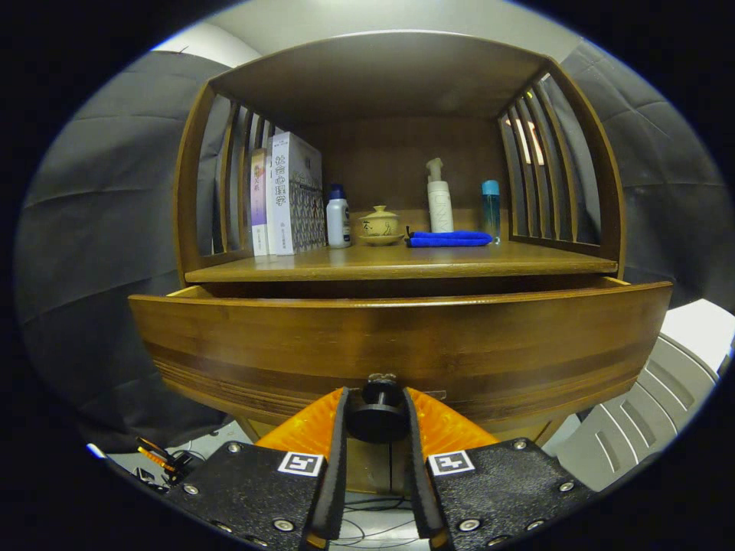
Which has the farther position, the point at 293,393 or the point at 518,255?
the point at 518,255

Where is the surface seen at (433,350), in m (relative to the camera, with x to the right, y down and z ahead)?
(0.038, 0.049, 0.136)

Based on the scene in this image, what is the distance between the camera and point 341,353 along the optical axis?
0.147 metres

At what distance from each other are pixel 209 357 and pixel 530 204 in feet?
1.796

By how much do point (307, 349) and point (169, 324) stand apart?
0.149 meters

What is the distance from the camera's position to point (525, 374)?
132 millimetres

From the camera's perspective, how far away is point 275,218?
14.93 inches

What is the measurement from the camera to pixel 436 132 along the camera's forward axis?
1.597 feet

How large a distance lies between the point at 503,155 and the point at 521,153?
110mm

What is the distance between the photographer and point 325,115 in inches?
18.46

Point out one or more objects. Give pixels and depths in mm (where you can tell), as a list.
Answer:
- round dark knob [377, 415]: 112 mm
- drawer [398, 344]: 139 mm
- folded blue cloth [450, 239]: 380 mm
- blue-capped bottle [491, 207]: 426 mm
- white plastic chair [651, 398]
- small white bottle [338, 218]: 435 mm

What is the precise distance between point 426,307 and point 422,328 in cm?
1.5

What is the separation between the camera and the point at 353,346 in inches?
5.71

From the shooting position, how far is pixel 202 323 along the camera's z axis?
166 millimetres

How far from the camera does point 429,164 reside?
1.492 ft

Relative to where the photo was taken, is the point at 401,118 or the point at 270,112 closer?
the point at 270,112

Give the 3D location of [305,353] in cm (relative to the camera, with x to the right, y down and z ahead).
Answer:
(-4.1, 5.8, 15.2)

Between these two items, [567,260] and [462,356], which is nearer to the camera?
[462,356]
